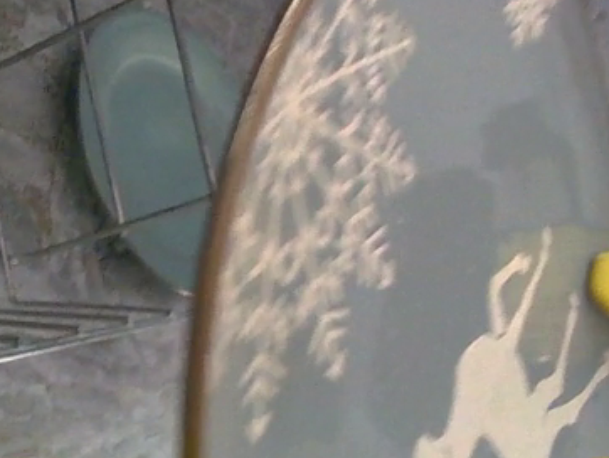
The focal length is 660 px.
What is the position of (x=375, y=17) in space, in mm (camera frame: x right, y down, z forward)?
(12, -35, 110)

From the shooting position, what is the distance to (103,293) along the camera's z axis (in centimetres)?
41.6

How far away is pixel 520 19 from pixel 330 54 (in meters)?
0.090

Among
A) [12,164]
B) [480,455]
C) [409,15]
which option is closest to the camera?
[409,15]

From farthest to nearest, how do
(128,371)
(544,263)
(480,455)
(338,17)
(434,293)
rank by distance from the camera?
(128,371), (544,263), (480,455), (434,293), (338,17)

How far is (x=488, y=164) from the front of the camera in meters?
0.163

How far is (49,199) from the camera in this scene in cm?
39.7

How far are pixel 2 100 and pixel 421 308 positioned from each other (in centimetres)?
33.1

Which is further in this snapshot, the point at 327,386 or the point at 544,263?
the point at 544,263

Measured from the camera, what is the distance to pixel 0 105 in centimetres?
38.3

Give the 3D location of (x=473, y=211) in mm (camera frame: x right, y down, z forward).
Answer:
(40, -4, 157)

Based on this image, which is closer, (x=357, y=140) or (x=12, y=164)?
(x=357, y=140)

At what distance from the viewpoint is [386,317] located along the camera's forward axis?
0.402 feet

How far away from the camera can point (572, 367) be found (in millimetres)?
218

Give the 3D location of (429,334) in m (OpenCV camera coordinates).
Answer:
(0.027, 0.022, 0.141)

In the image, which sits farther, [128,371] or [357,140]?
[128,371]

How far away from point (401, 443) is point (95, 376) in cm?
30.4

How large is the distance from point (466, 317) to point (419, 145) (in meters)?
0.048

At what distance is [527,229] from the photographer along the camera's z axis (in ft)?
0.615

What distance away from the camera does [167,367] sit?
17.76 inches

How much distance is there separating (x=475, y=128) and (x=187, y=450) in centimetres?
10.7

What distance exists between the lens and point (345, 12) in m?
0.100

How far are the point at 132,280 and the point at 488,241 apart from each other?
1.052 feet
